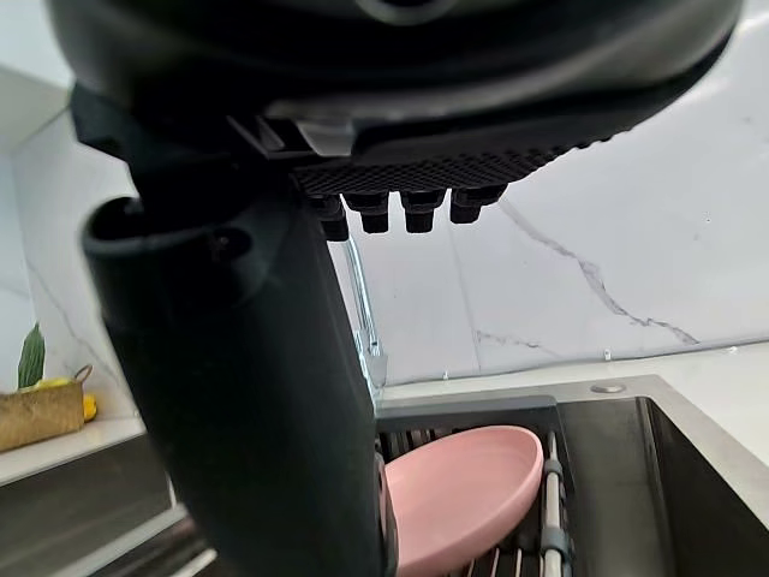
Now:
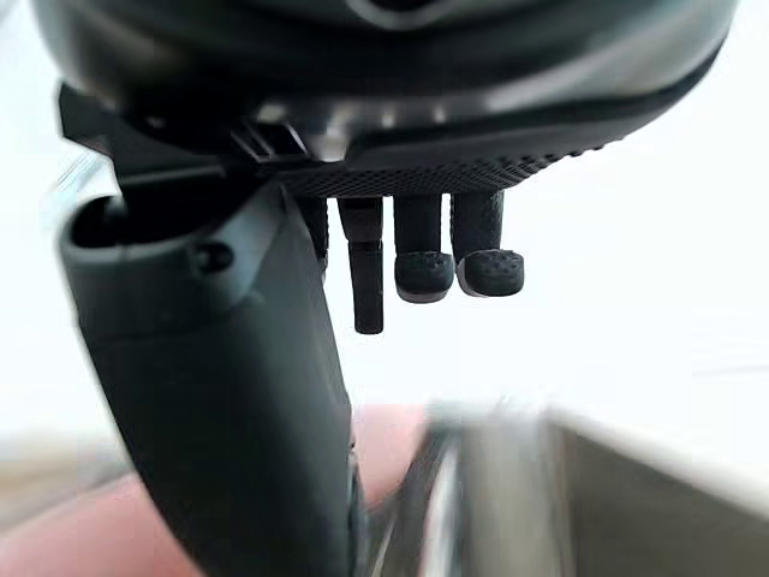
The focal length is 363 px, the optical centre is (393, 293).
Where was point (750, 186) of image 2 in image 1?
out of view
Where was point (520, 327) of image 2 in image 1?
[633, 288]
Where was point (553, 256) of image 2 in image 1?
[670, 210]
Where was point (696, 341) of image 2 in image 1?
out of view
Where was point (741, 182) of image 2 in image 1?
out of view
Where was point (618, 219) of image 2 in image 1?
[749, 159]
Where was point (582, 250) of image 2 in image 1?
[705, 200]
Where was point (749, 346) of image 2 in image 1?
out of view
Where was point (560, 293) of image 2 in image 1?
[678, 250]
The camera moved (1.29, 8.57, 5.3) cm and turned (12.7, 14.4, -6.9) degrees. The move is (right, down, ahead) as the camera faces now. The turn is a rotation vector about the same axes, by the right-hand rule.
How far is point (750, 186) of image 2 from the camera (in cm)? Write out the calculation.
In image 1: out of view, so can't triangulate
Depth ≈ 44.1 cm
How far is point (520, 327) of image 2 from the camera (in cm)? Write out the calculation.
In image 1: (633, 288)
Lens distortion: small
Without the rotation = (633, 288) rotated by (-12.7, -14.4, 6.9) degrees = (517, 387)
Disparity in y = 387 − 327 = 60 px
Pixels from centre = 387 − 293 = 94 px
Depth = (focal length × move down − pixels from centre × move ahead) ÷ disparity = (363 × 8.57 − 94 × 5.3) ÷ 60 = (3110.91 − 498.2) ÷ 60 = 2612.71 ÷ 60 = 43.5 cm
